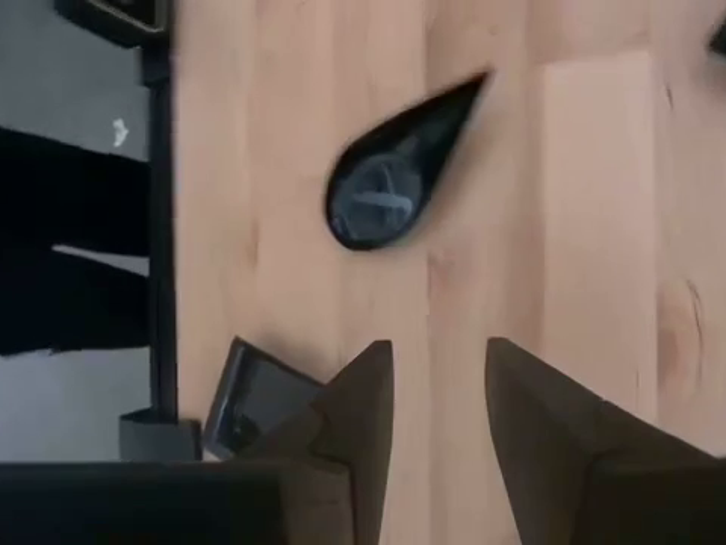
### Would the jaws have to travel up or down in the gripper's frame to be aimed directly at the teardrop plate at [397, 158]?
You'd move up.

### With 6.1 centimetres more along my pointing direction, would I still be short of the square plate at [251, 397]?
Yes.

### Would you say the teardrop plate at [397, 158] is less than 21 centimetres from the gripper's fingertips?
Yes.

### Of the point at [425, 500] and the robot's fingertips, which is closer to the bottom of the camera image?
The point at [425, 500] is closer to the bottom edge than the robot's fingertips.

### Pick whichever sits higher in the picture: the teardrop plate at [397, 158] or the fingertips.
In the picture, the teardrop plate at [397, 158] appears higher than the fingertips.

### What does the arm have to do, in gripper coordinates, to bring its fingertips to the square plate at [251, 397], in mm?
You'd move 79 millimetres to the left, 80 millimetres down and 103 millimetres forward.

